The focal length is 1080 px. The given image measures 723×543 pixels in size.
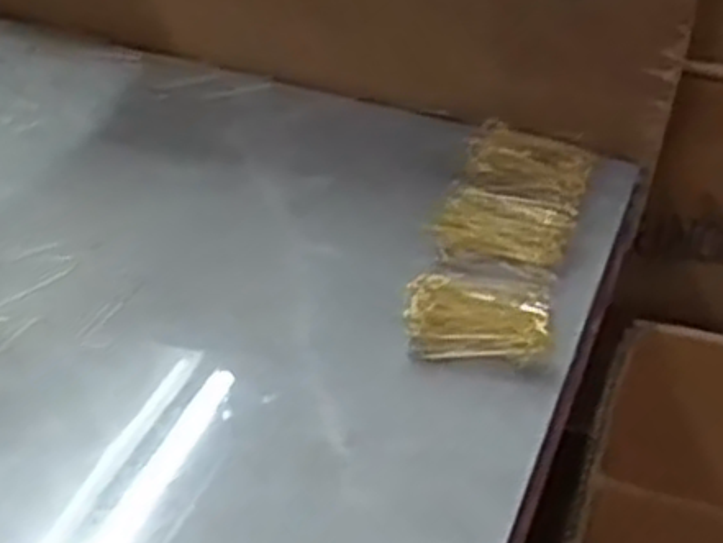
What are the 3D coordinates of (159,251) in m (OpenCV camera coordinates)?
(-0.116, -0.011, 0.619)

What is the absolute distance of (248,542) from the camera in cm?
46.9

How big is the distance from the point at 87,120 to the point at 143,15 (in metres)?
0.114

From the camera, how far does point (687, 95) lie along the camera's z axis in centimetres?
74.5

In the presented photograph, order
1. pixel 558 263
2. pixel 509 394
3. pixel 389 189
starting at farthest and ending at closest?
pixel 389 189
pixel 558 263
pixel 509 394

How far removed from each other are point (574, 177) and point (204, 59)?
29.3 centimetres

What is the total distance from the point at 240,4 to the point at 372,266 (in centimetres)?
23.7

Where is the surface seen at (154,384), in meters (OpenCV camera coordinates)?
(-0.103, 0.056, 0.534)

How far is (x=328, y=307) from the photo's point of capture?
591mm

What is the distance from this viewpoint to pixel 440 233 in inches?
24.63

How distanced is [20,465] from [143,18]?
40.3 centimetres

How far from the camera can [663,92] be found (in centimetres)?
66.5

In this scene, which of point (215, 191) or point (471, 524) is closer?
point (471, 524)

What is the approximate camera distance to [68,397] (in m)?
0.530

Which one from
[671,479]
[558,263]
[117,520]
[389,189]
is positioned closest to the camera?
[117,520]

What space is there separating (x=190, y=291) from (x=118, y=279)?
0.043 meters

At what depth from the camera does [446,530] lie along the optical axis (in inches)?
19.04

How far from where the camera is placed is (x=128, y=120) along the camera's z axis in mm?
715

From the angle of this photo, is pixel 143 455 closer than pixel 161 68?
Yes

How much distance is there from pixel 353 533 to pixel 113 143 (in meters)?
0.335

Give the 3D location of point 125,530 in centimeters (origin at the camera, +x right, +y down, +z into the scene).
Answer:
(-10.3, 11.4, 47.0)

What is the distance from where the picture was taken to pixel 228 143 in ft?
2.358

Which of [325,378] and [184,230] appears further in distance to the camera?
[184,230]
